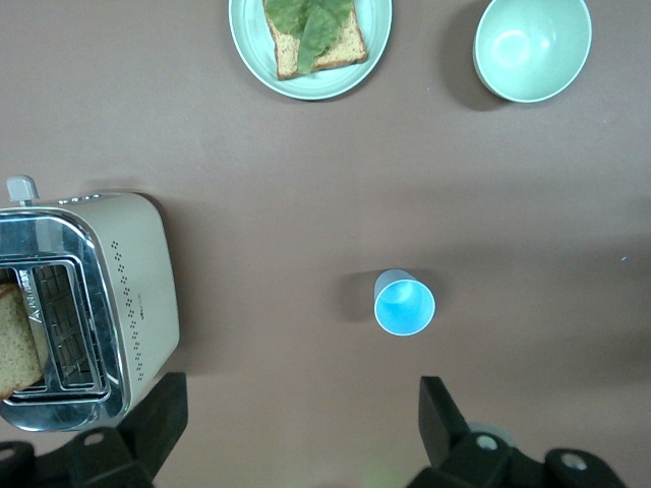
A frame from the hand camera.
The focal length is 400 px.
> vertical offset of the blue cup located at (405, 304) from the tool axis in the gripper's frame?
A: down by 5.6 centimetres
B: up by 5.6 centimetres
A
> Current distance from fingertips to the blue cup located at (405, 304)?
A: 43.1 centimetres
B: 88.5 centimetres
A
